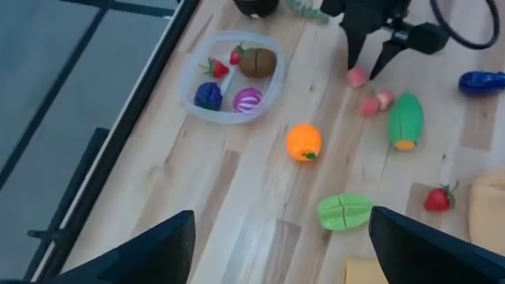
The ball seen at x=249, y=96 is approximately 5.1 centimeters in width.
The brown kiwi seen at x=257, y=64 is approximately 6.3 centimeters in width.
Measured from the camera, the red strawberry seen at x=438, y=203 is 39.8 centimeters away.
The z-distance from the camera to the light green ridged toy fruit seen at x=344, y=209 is 40.7 centimeters.
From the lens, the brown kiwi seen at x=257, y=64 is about 50.2 centimeters away.
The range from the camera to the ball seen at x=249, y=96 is 48.0 centimeters.
